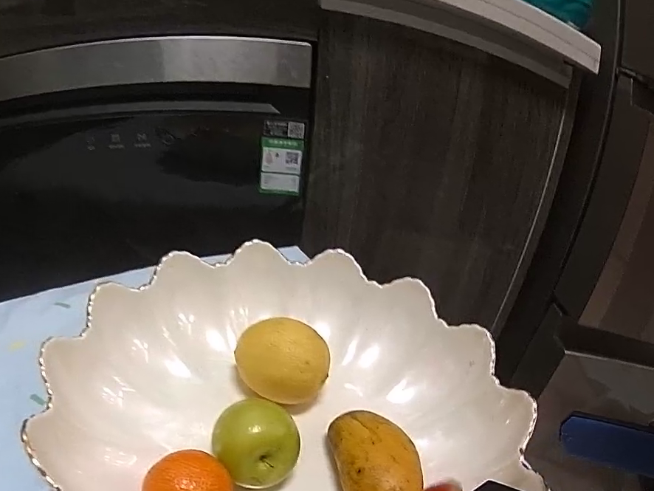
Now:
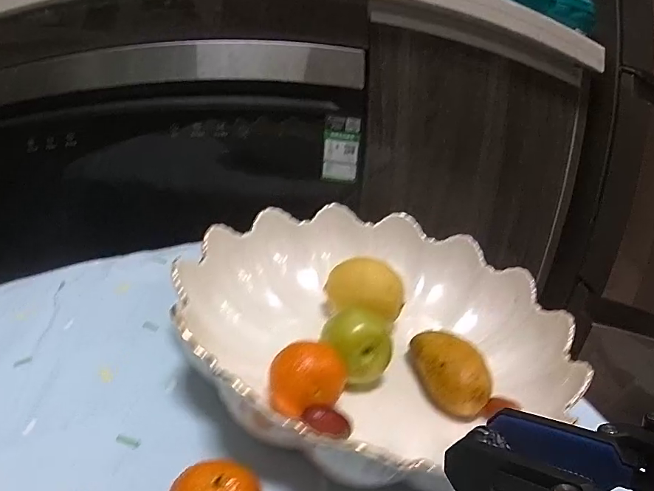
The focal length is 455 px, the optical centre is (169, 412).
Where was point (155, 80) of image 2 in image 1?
[68, 87]
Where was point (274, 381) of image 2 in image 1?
out of view
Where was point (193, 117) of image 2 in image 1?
[111, 128]
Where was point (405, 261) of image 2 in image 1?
[339, 312]
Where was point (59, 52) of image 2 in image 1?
out of view
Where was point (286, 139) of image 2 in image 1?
[219, 147]
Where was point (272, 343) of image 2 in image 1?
[167, 425]
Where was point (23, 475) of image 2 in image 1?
out of view
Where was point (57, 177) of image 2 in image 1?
out of view
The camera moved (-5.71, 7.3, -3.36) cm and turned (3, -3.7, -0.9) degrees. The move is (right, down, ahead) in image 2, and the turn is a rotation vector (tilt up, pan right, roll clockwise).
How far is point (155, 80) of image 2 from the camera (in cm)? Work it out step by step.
In image 1: (68, 87)
Lens distortion: too large to triangulate
Estimated depth ≈ 42.4 cm
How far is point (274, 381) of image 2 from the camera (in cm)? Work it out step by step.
In image 1: out of view, so can't triangulate
Estimated depth ≈ 25.1 cm
